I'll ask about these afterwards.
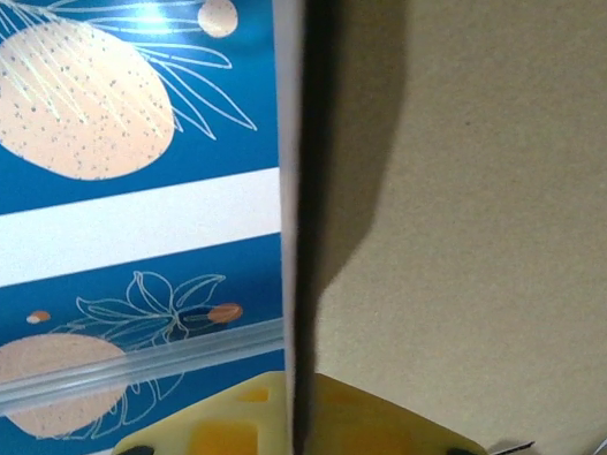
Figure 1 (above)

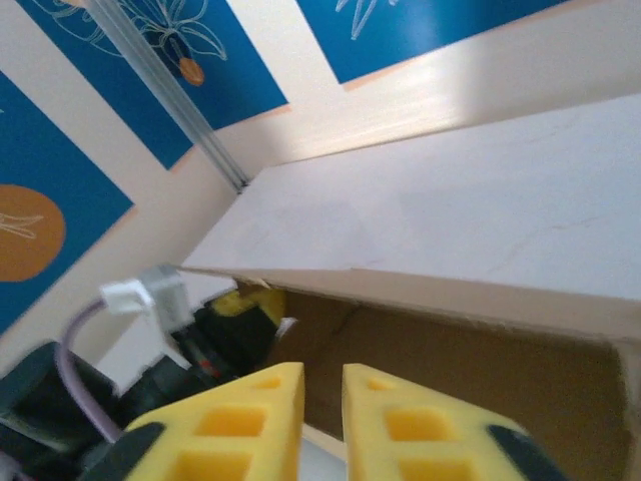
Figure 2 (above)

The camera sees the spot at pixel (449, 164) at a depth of 570 mm.
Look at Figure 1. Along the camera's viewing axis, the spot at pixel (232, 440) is 71 mm out.
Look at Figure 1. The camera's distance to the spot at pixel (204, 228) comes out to 599 mm.
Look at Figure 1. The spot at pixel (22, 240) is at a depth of 527 mm.
